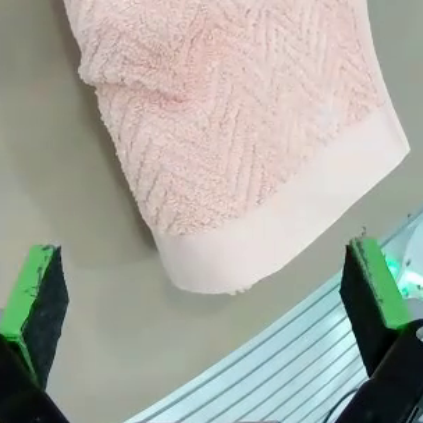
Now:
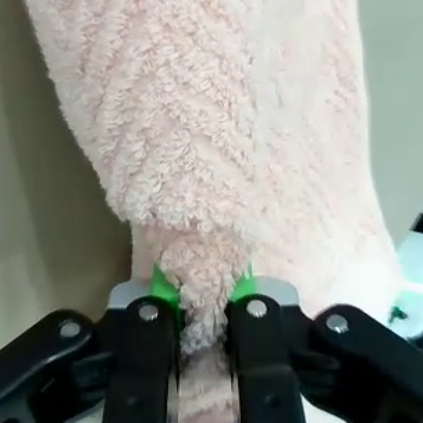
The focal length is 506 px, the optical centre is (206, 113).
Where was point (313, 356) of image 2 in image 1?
on the gripper
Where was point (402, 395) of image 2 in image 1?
on the gripper
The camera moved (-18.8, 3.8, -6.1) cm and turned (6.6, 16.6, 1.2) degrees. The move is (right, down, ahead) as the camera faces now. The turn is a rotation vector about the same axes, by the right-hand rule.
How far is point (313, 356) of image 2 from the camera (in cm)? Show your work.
In image 1: it moves with the camera, so can't triangulate
Depth by eye ~ 9.7 cm
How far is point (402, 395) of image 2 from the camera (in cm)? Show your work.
In image 1: it moves with the camera, so can't triangulate
Depth by eye ~ 8.4 cm
